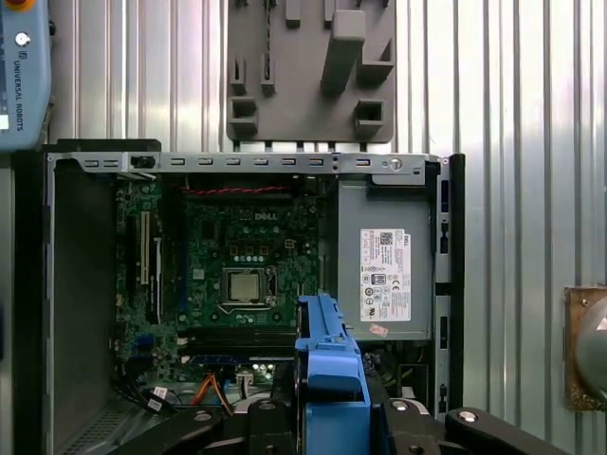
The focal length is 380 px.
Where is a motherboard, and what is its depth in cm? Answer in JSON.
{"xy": [218, 261], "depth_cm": 44.8}
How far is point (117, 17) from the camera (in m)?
0.464
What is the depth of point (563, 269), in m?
0.477
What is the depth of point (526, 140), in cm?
47.6
